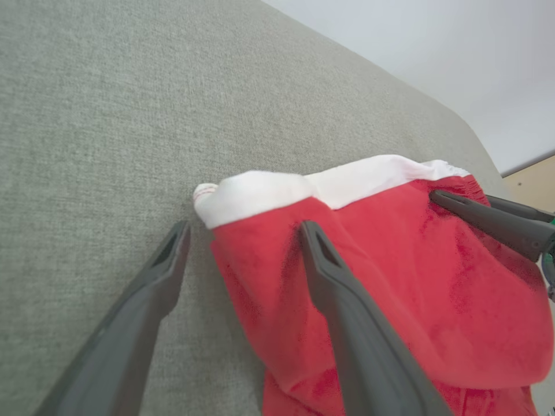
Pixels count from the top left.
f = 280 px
Checking the spot at 524,23 against the spot at 195,111, the farther from the camera turns out to be the spot at 524,23.
Checking the spot at 525,184 against the spot at 414,227, the farther from the camera turns out to be the spot at 525,184.
Checking the spot at 0,270 against the spot at 183,54, the farther from the camera turns out to be the spot at 183,54.
From where the picture was taken, the spot at 43,163 is about 8.8 cm away.
